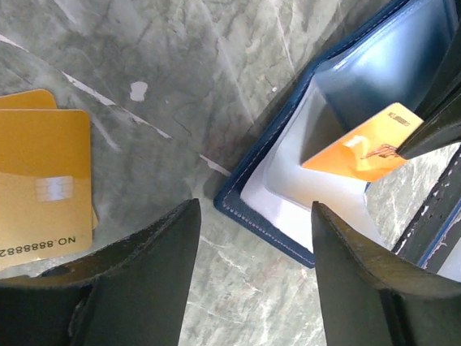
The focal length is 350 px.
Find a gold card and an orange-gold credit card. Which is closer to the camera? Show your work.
Gold card: at (8, 157), depth ≈ 10.6 cm
Orange-gold credit card: at (362, 157), depth ≈ 18.8 cm
Depths: 10.6 < 18.8
Closer to the camera: gold card
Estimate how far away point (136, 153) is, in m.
0.13
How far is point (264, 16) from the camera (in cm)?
14.1
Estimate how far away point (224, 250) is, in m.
0.18
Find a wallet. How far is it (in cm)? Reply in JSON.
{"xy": [374, 72], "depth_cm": 17.8}
